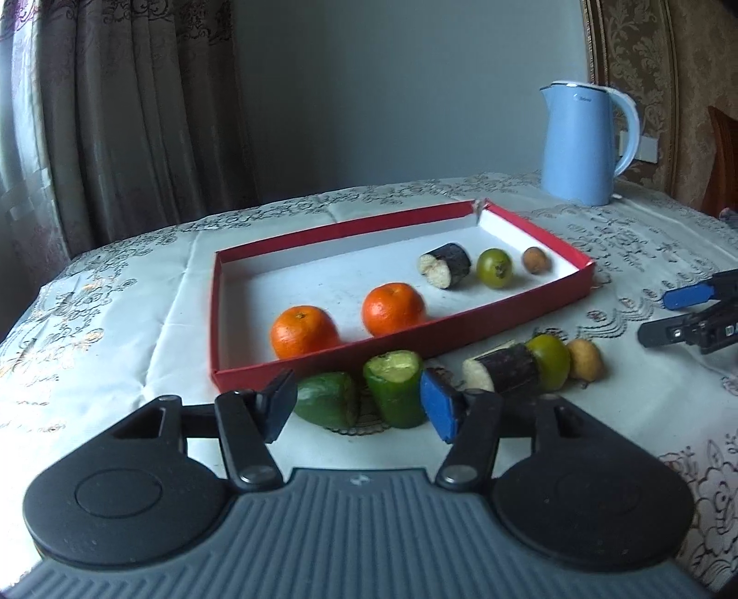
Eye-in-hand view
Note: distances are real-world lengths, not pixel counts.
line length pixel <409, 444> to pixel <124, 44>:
0.940m
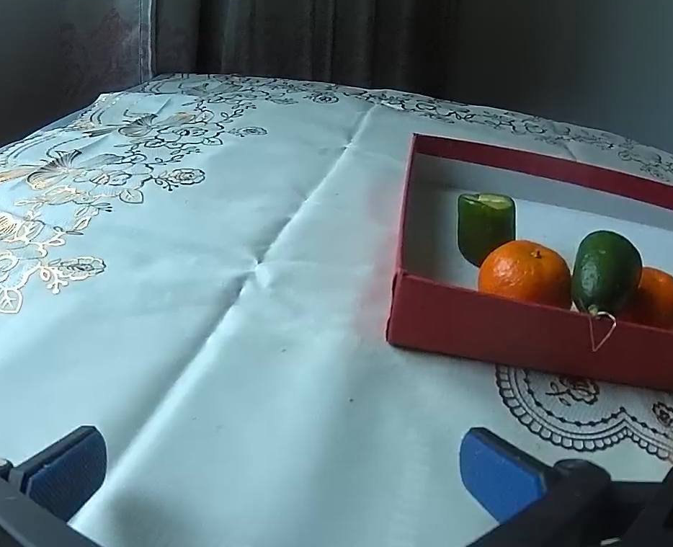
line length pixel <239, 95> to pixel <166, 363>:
0.407m
